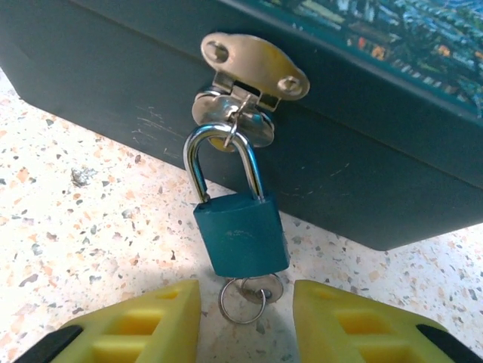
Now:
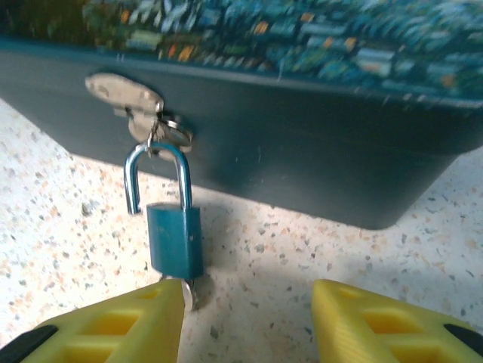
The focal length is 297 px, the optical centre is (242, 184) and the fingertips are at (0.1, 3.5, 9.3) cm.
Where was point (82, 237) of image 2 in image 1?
[76, 214]
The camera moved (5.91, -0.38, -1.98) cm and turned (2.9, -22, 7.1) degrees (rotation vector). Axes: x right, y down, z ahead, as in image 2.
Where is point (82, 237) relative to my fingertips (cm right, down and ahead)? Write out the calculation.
Same point in image 1: (76, 214)
Lens distortion: small
Without the rotation = (76, 214) rotated by (-2.9, 22, -7.1) degrees = (209, 236)
Disparity in x = 209 − 82 = 127 px
Pixels from centre = 209 − 242 = -33 px
Depth = (focal length × move right − pixels from centre × move ahead) ÷ disparity = (297 × 5.91 − (-33) × (-1.98)) ÷ 127 = (1755.27 − 65.34) ÷ 127 = 1689.93 ÷ 127 = 13.3 cm
Right of the camera = (x − centre x) × depth ÷ focal length = (82 − 242) × 13.3 ÷ 297 = -7.2 cm
Down from the camera = (y − centre y) × depth ÷ focal length = (237 − 184) × 13.3 ÷ 297 = 2.4 cm
Offset = (right, down, depth) − fingertips = (-7.2, 2.4, 13.3) − (0.1, 3.5, 9.3) = (-7.3, -1.1, 4.0) cm
Between the fingers? no
